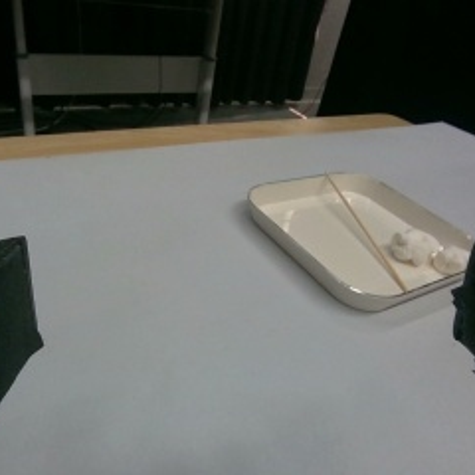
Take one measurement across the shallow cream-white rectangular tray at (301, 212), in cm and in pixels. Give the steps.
True size ≈ 15.7 cm
Edge pixels: (265, 184), (439, 288)
Apparent size = √((439 - 265)² + (288 - 184)²) = 203 px
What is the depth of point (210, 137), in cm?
53.9
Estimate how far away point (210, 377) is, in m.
0.223
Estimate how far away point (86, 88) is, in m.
1.724
